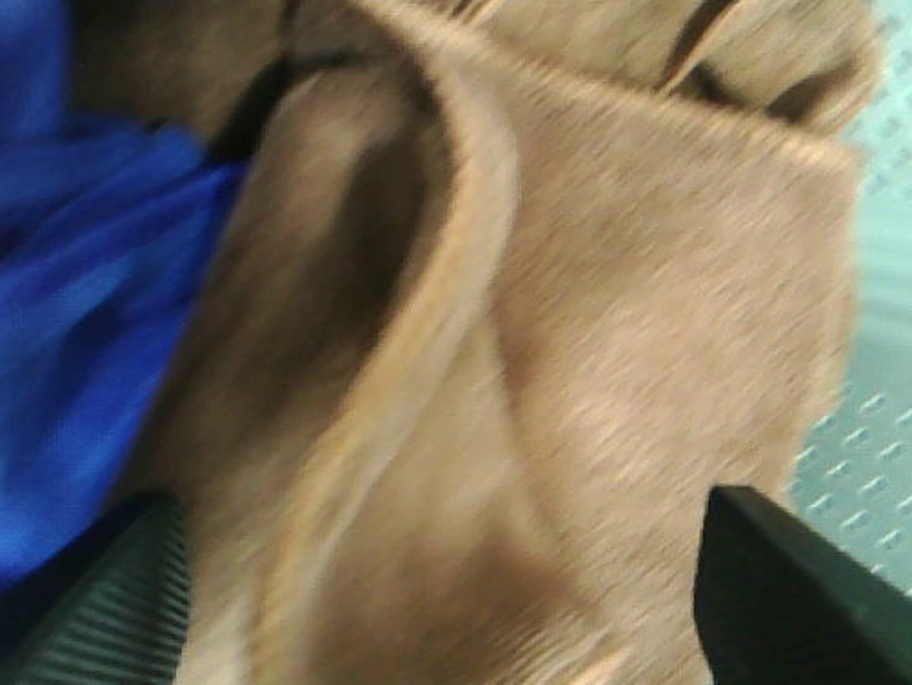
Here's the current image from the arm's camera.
After turning this image 90 degrees to the right, is the blue cloth at pixel (x=37, y=238) in the bottom or top half?
Answer: top
Would turning the camera to the right make the blue cloth at pixel (x=37, y=238) drift toward the edge of the frame?
Answer: yes
